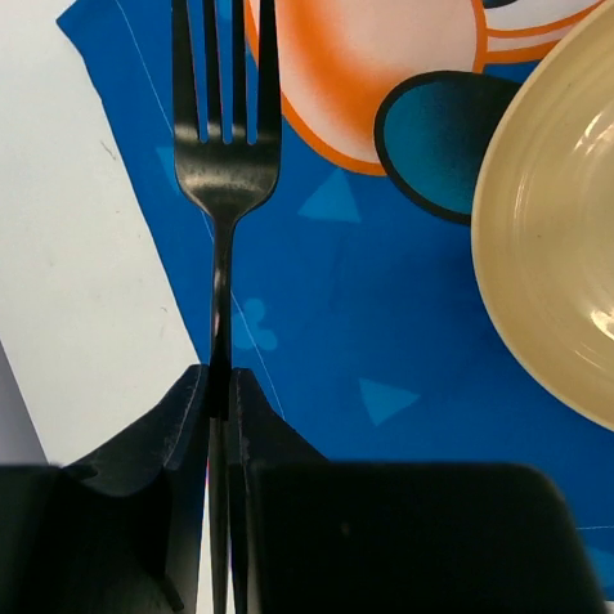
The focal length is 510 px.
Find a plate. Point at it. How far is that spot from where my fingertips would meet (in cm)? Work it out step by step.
Where the fingertips would meet: at (221, 374), depth ≈ 14.9 cm
Plate: at (581, 246), depth ≈ 22.6 cm
Forward = object depth − fingertip depth = 22.6 − 14.9 = 7.7 cm
Right of the fingertips ≈ 16.0 cm
Down from the fingertips ≈ -4.9 cm
Straight-line distance = √(forward² + right² + down²) = √(7.7² + 16.0² + (-4.9)²) = 18.4 cm
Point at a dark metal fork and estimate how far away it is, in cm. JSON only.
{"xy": [223, 155], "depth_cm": 12.7}
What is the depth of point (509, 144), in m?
0.218
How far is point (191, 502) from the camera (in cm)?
10.9
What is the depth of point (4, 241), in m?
0.423
